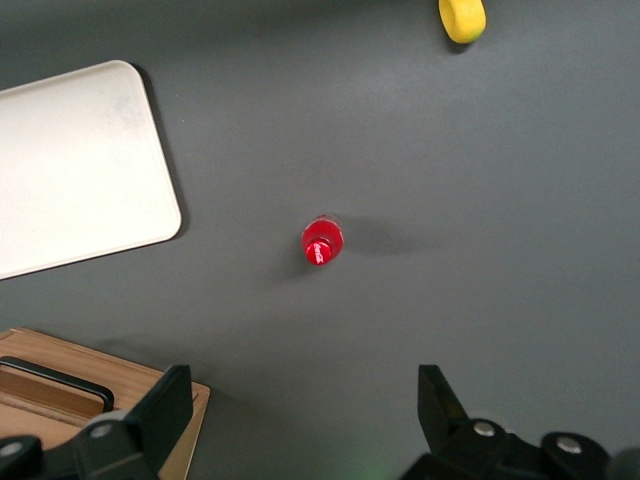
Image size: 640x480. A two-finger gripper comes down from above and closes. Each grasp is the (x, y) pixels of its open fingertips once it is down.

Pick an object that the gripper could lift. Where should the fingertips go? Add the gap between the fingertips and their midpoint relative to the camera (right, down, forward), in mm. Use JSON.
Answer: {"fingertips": [[289, 249], [349, 239]], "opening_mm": 71, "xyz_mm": [-6, 4, 456]}

